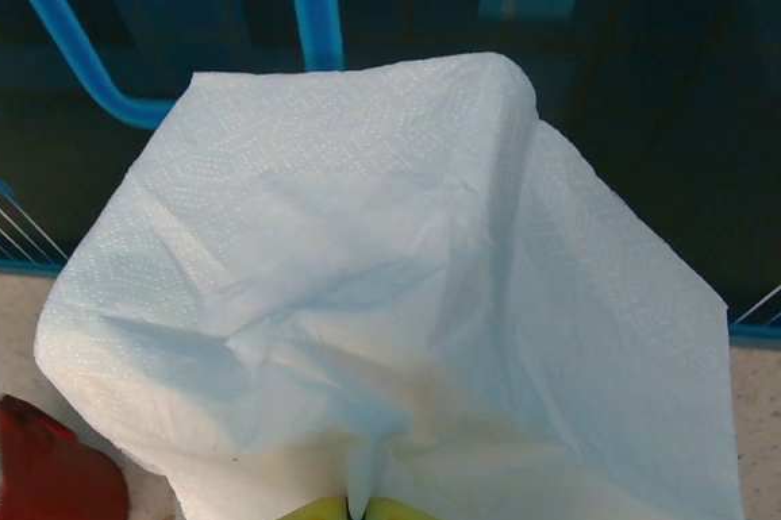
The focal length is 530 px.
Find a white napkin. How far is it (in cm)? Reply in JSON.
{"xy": [376, 297], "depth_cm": 10.0}
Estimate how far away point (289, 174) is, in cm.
12.8
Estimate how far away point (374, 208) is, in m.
0.115
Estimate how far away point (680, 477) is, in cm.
12.2
